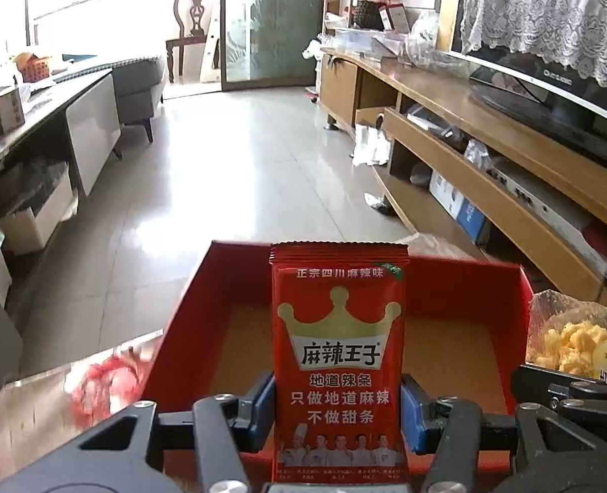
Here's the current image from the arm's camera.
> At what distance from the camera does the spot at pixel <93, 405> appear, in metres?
0.253 metres
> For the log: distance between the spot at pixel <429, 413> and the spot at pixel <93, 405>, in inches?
10.9 inches
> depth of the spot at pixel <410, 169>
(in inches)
36.5 inches
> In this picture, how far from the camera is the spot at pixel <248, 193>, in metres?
1.152 metres
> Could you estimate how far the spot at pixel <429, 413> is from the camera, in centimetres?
9.4 centimetres
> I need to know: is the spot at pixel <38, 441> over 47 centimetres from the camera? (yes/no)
no
